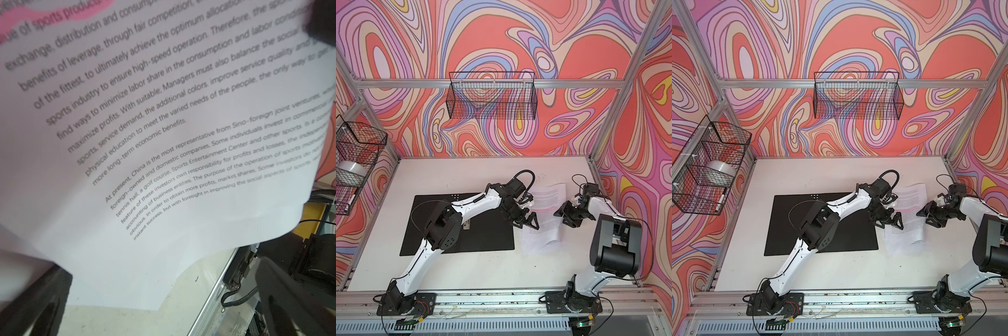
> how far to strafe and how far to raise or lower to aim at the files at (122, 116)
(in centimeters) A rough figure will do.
Left: 2 centimeters and up: 7 centimeters.
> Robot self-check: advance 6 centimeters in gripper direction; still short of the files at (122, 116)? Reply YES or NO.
NO.
